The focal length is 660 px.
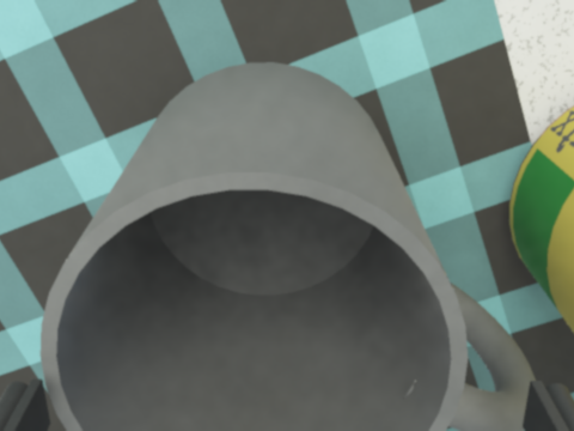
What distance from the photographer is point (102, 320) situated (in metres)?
0.150

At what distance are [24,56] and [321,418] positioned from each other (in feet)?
0.430

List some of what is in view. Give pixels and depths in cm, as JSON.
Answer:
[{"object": "mug", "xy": [268, 280], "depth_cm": 21.6}]

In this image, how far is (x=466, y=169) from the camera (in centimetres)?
20.6

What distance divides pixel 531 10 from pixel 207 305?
0.417ft

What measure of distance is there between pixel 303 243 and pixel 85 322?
88mm

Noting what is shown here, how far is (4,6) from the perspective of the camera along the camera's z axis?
7.26 inches

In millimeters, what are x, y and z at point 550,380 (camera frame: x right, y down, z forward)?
(93, 58, 238)

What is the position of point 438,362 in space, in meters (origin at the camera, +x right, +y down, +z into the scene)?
(0.030, 0.029, 0.131)

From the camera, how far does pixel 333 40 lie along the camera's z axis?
0.622ft

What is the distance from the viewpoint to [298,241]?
211 millimetres

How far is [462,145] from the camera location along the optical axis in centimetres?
20.3

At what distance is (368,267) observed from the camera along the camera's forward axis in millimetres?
198

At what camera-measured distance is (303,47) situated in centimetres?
19.0
